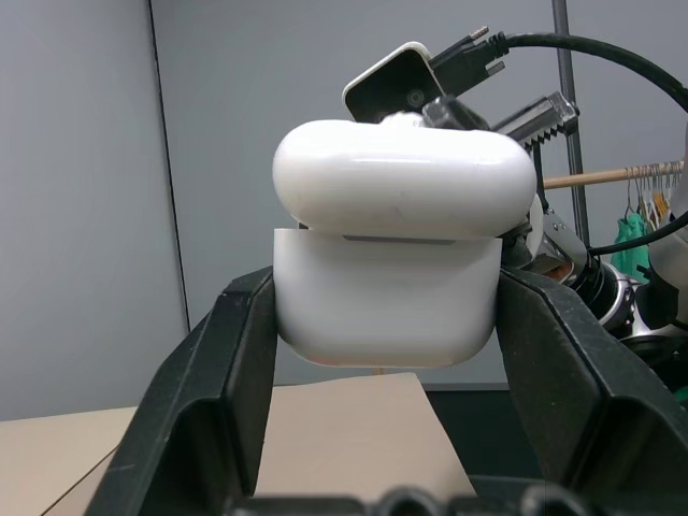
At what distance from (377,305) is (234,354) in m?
0.04

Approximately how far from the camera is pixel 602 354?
63mm

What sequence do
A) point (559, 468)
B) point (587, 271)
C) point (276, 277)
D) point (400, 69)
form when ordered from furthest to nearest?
point (587, 271) → point (400, 69) → point (276, 277) → point (559, 468)

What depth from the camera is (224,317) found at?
7.4 centimetres

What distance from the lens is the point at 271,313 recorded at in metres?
0.09

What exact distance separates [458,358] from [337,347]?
0.03 metres

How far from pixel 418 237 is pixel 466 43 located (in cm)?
14.2

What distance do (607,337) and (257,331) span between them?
59 millimetres

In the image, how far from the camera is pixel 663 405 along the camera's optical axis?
0.06 meters

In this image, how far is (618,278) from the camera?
0.977 feet

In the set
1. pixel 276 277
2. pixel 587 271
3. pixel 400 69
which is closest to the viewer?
pixel 276 277

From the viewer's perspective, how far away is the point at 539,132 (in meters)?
0.17

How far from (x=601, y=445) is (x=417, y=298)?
0.135 ft

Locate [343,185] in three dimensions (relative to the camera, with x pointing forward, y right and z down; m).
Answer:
(0.075, 0.000, -0.013)

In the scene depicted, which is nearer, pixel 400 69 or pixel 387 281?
pixel 387 281

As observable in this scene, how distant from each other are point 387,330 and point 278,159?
0.04 m

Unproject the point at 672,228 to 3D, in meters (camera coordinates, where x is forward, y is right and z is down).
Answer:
(0.253, 0.199, -0.020)

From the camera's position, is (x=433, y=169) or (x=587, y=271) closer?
(x=433, y=169)

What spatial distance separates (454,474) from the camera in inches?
14.58

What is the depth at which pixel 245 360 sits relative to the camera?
0.221 feet

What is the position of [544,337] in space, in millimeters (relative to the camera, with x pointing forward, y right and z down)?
(72, 34, 13)

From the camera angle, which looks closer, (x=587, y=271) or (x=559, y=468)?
(x=559, y=468)

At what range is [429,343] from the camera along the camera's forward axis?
0.09 metres
